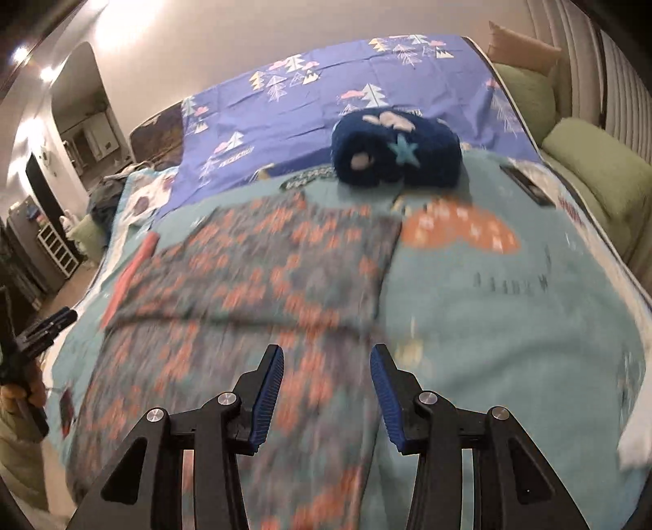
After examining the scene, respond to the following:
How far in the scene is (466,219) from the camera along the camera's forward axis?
273mm

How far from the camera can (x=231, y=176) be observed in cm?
75.3

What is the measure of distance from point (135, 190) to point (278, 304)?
4.077ft

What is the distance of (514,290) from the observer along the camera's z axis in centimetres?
19.2

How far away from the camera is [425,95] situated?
680 millimetres

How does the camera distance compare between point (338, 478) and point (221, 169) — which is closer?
point (338, 478)

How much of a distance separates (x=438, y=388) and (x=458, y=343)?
0.04 meters

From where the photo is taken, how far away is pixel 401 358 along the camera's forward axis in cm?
17.8

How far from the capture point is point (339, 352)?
0.626ft

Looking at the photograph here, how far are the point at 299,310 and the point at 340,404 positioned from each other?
94 mm

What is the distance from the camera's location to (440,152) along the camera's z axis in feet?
0.94

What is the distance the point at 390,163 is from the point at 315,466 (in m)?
0.37

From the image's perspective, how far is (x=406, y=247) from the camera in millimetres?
257

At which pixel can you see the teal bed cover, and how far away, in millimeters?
(509, 326), 169 millimeters

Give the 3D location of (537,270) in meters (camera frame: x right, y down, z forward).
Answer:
(0.232, -0.018, 0.204)

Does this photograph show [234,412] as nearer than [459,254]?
Yes

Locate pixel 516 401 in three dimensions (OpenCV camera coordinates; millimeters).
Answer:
(138, 84, 130)

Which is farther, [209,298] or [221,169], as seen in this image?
[221,169]
